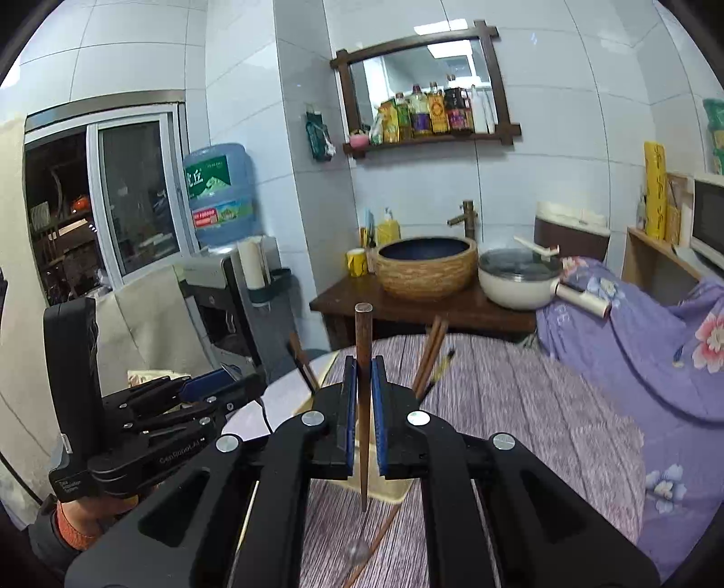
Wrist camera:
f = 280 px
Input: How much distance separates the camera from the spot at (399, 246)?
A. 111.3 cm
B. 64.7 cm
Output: A
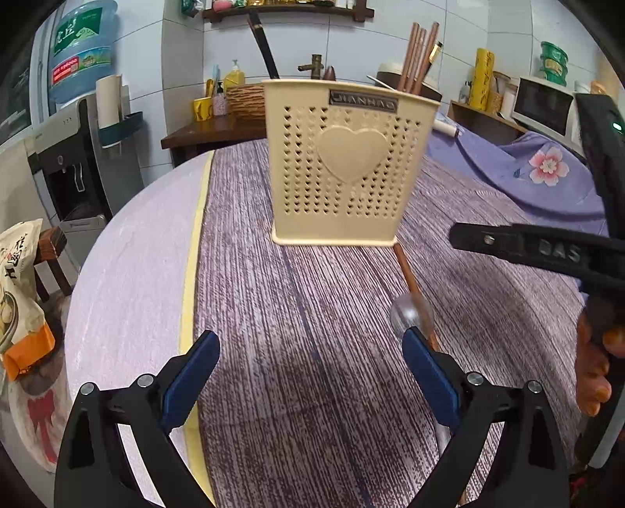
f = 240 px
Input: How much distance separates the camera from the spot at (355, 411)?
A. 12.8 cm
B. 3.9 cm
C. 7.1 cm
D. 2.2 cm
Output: A
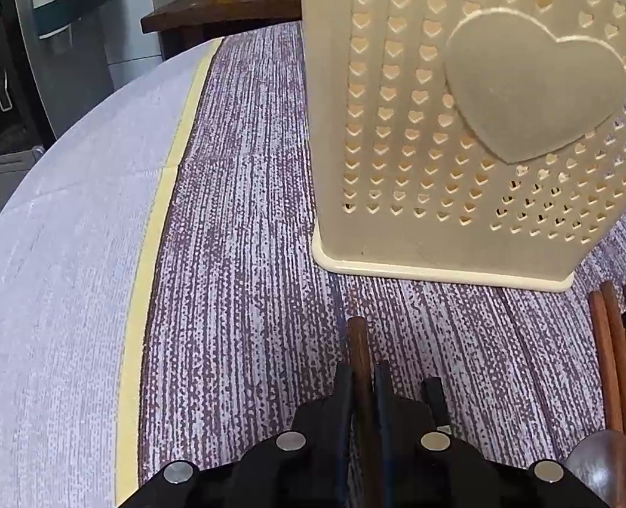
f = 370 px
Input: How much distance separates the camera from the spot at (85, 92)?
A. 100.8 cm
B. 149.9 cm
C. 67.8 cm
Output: C
